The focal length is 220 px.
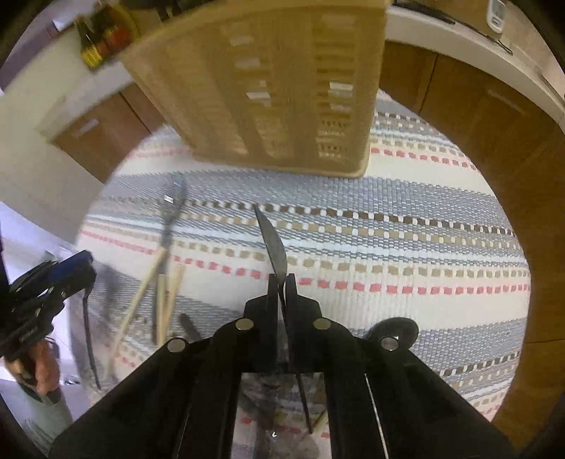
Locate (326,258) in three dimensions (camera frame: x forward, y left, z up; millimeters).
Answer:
(170, -36, -23)

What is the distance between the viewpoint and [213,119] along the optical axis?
179mm

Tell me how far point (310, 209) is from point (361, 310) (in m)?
0.095

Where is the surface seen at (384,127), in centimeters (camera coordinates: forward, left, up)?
(20.4, -11.5, 11.5)

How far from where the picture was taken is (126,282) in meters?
0.202

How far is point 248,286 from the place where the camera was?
17.5cm

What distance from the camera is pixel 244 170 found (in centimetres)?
21.8

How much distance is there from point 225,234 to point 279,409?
0.534ft

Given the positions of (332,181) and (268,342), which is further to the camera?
(332,181)

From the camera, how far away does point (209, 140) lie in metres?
0.211

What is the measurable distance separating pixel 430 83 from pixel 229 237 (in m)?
0.439

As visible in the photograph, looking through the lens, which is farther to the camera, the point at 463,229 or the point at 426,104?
the point at 426,104

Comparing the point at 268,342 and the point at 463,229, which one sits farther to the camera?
the point at 463,229

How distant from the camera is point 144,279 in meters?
0.198

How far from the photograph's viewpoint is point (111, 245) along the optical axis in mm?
228

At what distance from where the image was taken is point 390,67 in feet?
0.854

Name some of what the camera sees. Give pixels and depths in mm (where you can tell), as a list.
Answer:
- black round utensil (395, 330): 135 mm
- table knife (272, 240)
- beige slotted utensil basket (282, 88): 129 mm

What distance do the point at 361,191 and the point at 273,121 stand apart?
3.84 inches
